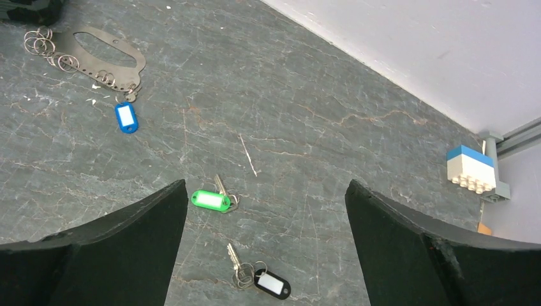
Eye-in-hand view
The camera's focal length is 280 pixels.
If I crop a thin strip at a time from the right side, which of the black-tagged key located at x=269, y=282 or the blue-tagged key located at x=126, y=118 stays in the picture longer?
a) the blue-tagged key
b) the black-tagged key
a
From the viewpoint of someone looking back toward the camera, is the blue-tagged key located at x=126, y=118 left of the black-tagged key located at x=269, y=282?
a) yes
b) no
b
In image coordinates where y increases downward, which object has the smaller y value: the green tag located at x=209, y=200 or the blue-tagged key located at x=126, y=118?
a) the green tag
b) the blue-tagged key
b
